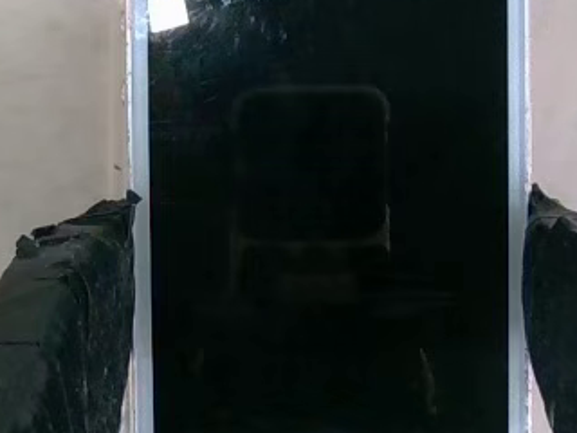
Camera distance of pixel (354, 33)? Somewhere near 0.095m.
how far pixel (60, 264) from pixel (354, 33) Straight line: 0.049m.
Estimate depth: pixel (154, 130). Roughly 0.095m from the viewpoint.
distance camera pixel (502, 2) Close to 0.095m.
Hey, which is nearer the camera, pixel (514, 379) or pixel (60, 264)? I'd say pixel (60, 264).
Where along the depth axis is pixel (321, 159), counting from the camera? 0.096m from the camera.
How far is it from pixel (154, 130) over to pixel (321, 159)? Best guess: 0.023m.
